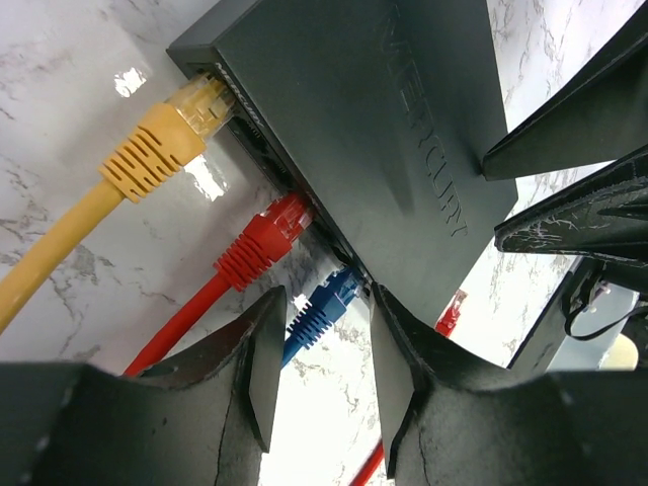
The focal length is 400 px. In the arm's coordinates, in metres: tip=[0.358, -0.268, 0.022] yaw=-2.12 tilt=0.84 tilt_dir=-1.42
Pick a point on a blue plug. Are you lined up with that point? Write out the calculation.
Blue plug: pixel (327, 304)
Going straight down, the gripper lands at: (325, 294)
Offset right in the picture: about -0.002 m
Offset up in the picture: about -0.003 m
Picture right, in the arm's axes = (cos(yaw), sin(yaw)) = (cos(-2.12), sin(-2.12)) = (-0.522, -0.853)
Picture up, in the arm's axes = (-sin(yaw), cos(yaw)) = (0.853, -0.522)
Move = offset right * picture right + offset up * picture up = -0.002 * (-0.522, -0.853) + (-0.003) * (0.853, -0.522) = (-0.002, 0.003) m
New position = tip + move = (0.358, -0.268) + (-0.002, 0.003) = (0.356, -0.265) m
Length of the move = sqrt((-0.002)^2 + 0.003^2) = 0.004 m
Lined up (within 0.02 m)? 0.004 < 0.02, so yes
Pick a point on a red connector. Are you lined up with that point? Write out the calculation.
Red connector: pixel (266, 238)
Going straight down, the gripper lands at: (325, 294)
Offset right in the picture: about -0.026 m
Offset up in the picture: about 0.030 m
Picture right, in the arm's axes = (cos(yaw), sin(yaw)) = (cos(-2.12), sin(-2.12)) = (-0.522, -0.853)
Picture up, in the arm's axes = (-sin(yaw), cos(yaw)) = (0.853, -0.522)
Move = offset right * picture right + offset up * picture up = -0.026 * (-0.522, -0.853) + 0.030 * (0.853, -0.522) = (0.039, 0.007) m
New position = tip + move = (0.358, -0.268) + (0.039, 0.007) = (0.397, -0.261) m
Length of the move = sqrt(0.039^2 + 0.007^2) = 0.040 m
Lined up (within 0.02 m)? 0.040 >= 0.02, so no
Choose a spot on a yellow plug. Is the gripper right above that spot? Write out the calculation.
Yellow plug: pixel (169, 137)
Going straight down, the gripper lands at: (325, 294)
Offset right in the picture: about -0.052 m
Offset up in the picture: about 0.062 m
Picture right, in the arm's axes = (cos(yaw), sin(yaw)) = (cos(-2.12), sin(-2.12)) = (-0.522, -0.853)
Picture up, in the arm's axes = (-sin(yaw), cos(yaw)) = (0.853, -0.522)
Move = offset right * picture right + offset up * picture up = -0.052 * (-0.522, -0.853) + 0.062 * (0.853, -0.522) = (0.080, 0.012) m
New position = tip + move = (0.358, -0.268) + (0.080, 0.012) = (0.438, -0.256) m
Length of the move = sqrt(0.080^2 + 0.012^2) = 0.081 m
Lined up (within 0.02 m)? 0.081 >= 0.02, so no
